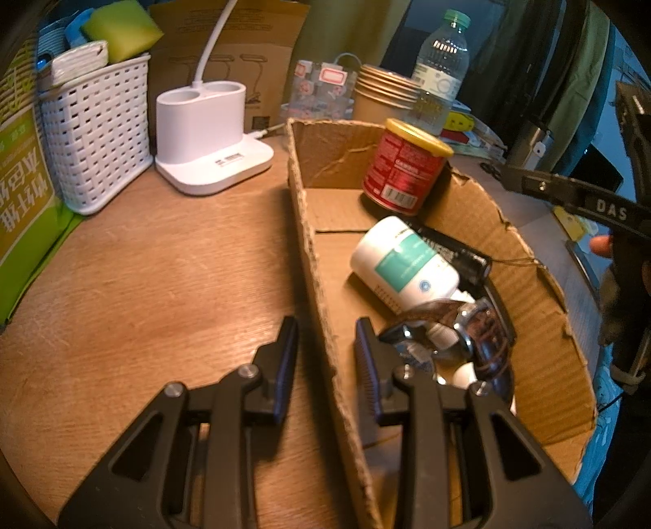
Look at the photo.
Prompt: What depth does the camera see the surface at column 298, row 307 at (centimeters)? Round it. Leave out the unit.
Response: 14

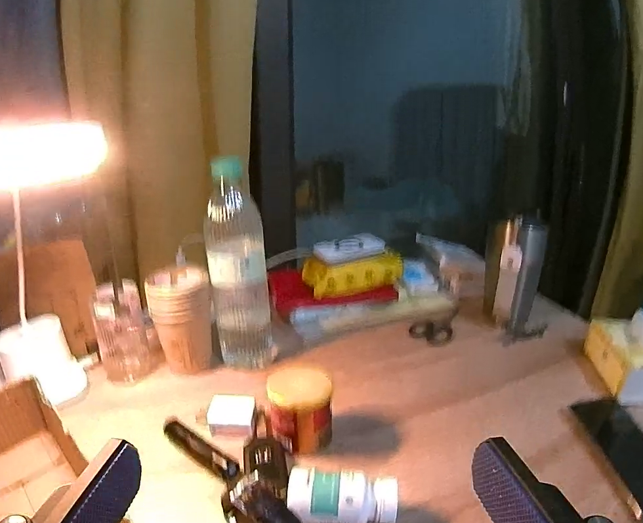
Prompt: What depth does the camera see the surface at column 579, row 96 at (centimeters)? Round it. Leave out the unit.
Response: 89

